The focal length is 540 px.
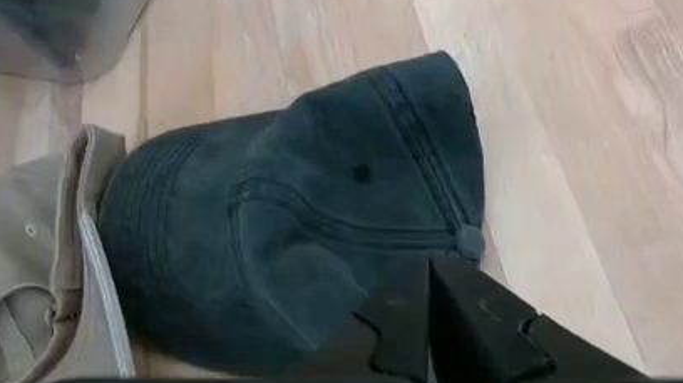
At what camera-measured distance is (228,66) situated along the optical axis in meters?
0.369

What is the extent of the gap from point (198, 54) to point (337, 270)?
0.208 meters

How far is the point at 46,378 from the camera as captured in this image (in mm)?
283

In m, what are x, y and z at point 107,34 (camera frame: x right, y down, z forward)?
(-0.163, -0.111, 0.384)

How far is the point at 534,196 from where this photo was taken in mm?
282

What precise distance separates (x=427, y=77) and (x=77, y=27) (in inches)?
9.55

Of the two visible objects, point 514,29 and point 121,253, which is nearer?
point 121,253

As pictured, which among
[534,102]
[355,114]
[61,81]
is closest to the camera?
[355,114]

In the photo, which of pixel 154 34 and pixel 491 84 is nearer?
pixel 491 84

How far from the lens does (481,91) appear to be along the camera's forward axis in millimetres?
316

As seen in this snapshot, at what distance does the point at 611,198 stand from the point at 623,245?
1.01 inches

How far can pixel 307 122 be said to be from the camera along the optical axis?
26.4 centimetres

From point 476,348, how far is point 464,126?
0.709 feet

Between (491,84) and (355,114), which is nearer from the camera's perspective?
(355,114)

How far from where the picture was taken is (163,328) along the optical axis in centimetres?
27.5

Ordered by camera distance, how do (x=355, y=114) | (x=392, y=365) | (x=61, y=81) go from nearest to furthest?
(x=392, y=365) → (x=355, y=114) → (x=61, y=81)

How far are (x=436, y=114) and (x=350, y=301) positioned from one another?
103 millimetres

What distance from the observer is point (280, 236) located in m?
0.242

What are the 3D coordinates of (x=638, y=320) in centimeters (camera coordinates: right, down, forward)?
(13.9, 6.0, 24.6)

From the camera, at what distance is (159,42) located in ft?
1.288

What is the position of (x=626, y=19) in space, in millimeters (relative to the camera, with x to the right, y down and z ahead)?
(174, -105, 316)

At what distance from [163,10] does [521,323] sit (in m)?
0.402

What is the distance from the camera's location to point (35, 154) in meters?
0.370
